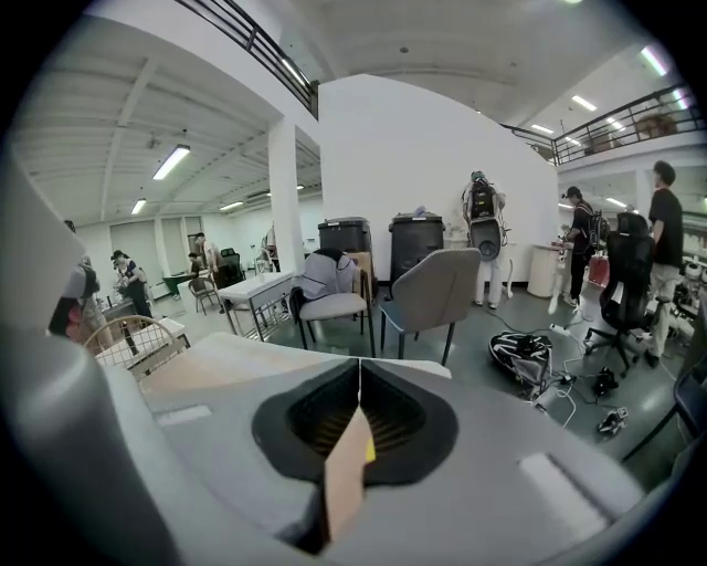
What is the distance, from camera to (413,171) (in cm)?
201.8

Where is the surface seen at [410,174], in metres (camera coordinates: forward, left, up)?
(2.037, -0.724, 1.447)

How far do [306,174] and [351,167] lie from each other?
2.18 m

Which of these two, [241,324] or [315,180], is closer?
[241,324]

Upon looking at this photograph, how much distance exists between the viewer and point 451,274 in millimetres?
619

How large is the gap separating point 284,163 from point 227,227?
5.05 m

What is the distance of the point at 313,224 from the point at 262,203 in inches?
67.07

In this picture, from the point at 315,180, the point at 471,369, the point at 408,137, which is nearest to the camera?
the point at 471,369

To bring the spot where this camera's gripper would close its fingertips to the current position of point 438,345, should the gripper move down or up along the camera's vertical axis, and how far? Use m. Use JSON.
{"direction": "down", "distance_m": 0.495}

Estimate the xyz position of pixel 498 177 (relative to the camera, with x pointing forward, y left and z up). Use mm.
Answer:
(1748, -2023, 1453)

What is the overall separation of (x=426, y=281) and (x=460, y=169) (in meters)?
2.28

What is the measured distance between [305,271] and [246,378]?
972 millimetres

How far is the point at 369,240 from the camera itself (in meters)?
1.96

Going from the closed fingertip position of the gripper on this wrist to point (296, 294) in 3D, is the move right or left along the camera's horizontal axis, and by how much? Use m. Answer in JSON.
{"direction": "left", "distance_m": 0.379}

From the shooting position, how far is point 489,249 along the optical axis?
1.48m

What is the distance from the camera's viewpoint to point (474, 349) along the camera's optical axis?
3.598ft

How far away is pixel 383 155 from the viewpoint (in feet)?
6.66

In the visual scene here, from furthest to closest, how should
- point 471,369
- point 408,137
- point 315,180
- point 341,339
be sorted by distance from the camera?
point 315,180
point 408,137
point 341,339
point 471,369

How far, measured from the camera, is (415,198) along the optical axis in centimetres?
211.9

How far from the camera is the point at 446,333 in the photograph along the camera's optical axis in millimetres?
1365

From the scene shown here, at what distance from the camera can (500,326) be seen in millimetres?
1302

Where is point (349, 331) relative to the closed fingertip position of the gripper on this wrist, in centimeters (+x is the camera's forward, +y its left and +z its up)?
(142.3, 7.3, -44.6)

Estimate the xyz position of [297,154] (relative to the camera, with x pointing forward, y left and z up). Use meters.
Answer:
(2.700, 1.177, 2.418)

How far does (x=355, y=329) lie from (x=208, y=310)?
10.333ft

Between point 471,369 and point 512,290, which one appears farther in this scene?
point 512,290

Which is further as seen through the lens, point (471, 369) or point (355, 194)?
point (355, 194)

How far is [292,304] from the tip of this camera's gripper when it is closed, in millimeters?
954
